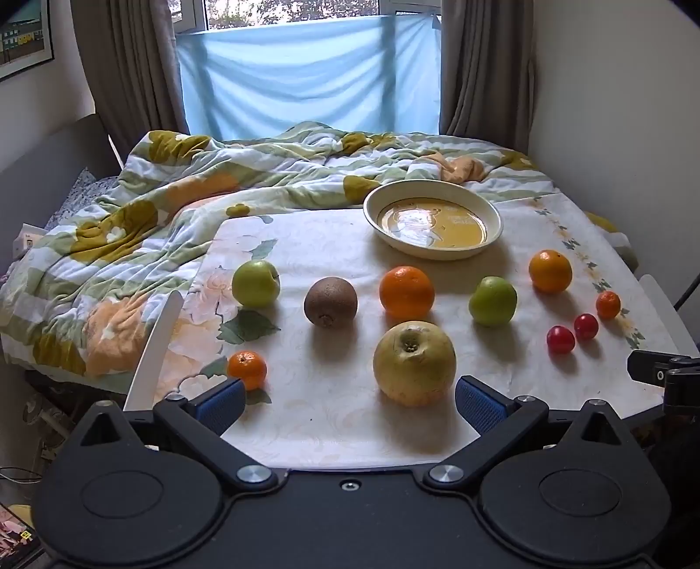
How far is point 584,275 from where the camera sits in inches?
15.02

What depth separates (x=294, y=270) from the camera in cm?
40.3

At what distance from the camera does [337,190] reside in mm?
853

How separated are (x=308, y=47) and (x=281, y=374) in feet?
5.13

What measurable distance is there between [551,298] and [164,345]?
1.496 feet

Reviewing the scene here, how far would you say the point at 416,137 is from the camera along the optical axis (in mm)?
1254

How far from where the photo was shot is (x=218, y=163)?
0.90 metres

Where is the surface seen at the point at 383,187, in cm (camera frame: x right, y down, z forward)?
(5.0, -18.4, 48.2)

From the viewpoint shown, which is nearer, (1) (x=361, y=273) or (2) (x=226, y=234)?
(1) (x=361, y=273)

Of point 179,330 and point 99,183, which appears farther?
point 99,183

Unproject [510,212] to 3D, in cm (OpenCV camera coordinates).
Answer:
(27.3, -16.0, 49.4)

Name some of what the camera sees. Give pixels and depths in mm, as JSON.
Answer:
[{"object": "table", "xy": [333, 420], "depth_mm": 265}, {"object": "rumpled quilt", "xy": [131, 210], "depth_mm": 828}, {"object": "kiwi", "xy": [330, 302], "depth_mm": 313}, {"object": "large yellow pear", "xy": [414, 363], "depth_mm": 240}, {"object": "cream bowl", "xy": [492, 210], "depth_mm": 435}]

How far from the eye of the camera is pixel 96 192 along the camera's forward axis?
37.37 inches

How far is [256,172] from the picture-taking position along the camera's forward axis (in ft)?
3.11

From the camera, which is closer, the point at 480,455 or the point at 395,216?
the point at 480,455

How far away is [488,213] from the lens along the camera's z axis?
1.453ft

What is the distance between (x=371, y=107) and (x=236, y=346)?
1.53m

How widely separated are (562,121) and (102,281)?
1.70 meters
